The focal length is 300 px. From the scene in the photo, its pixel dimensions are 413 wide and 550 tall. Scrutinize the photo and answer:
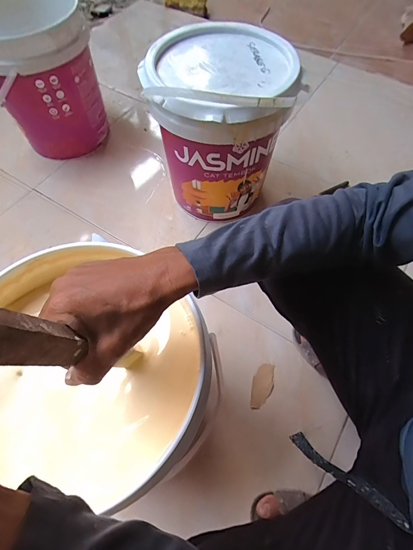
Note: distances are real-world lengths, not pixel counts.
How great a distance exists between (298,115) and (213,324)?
2.569ft

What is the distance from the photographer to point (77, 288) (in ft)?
0.793

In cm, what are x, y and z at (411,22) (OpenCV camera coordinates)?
(90.9, -112.3, 133.6)

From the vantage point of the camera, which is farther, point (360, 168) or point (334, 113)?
point (360, 168)

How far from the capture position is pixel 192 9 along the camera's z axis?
1.465 m

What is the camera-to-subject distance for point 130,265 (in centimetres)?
27.0

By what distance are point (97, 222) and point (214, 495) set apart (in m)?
0.686

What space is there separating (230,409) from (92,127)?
855 mm

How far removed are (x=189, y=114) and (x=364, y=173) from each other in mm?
847

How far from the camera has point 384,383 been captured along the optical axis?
0.396m

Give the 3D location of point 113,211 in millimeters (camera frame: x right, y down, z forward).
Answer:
(-252, -174, 818)

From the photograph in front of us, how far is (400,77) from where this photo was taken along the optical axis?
1.208 metres

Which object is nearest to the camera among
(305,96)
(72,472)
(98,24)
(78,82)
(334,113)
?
(72,472)

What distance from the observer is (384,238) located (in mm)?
284

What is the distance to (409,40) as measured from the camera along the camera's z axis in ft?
4.256

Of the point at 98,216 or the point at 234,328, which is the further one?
the point at 98,216

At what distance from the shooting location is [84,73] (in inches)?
31.62

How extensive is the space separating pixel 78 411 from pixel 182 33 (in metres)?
0.732

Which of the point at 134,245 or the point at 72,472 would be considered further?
the point at 134,245

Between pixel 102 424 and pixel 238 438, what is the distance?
34.1 centimetres

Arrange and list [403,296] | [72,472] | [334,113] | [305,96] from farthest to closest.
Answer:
[334,113], [305,96], [403,296], [72,472]

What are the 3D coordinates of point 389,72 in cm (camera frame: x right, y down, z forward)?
(75.6, -84.2, 124.7)

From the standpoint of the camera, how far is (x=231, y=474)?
0.562 meters
